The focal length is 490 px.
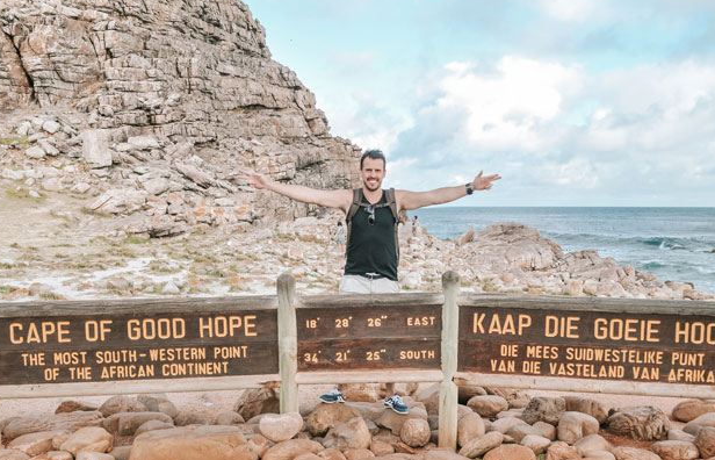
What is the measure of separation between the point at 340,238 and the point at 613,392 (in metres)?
21.4

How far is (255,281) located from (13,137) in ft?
78.3

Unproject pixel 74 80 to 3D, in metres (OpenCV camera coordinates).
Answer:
(-19.94, -10.53, 34.84)

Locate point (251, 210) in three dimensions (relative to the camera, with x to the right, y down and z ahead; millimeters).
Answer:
(-6080, -1099, 28086)

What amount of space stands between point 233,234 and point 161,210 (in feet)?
12.3

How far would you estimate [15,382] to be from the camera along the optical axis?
448 centimetres

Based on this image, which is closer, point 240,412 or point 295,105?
point 240,412

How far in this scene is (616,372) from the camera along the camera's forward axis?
4.34 m

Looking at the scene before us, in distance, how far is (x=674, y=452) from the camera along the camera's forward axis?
14.5 feet

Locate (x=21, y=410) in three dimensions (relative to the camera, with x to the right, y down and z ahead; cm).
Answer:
(-420, 226, 622)

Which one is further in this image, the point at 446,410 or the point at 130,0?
the point at 130,0

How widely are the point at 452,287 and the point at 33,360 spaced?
3840 mm

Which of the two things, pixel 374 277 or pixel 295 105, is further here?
pixel 295 105

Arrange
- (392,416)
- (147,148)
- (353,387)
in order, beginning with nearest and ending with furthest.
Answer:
(392,416) < (353,387) < (147,148)

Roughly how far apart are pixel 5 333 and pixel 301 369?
2.64 metres

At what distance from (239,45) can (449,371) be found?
147 feet

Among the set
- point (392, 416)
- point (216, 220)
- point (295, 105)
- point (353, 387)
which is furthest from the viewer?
point (295, 105)

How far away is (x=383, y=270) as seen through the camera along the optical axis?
5.01m

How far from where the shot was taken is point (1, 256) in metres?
16.6

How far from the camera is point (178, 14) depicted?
3974 cm

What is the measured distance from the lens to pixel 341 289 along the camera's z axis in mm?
5054

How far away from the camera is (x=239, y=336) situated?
454 centimetres

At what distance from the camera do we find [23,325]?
4.43 m
